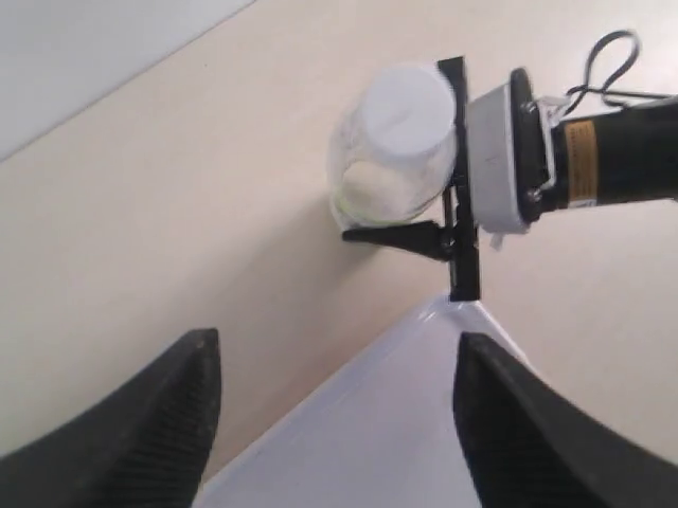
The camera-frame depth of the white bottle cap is 20 cm.
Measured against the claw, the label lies right.
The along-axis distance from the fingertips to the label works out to 20 cm.
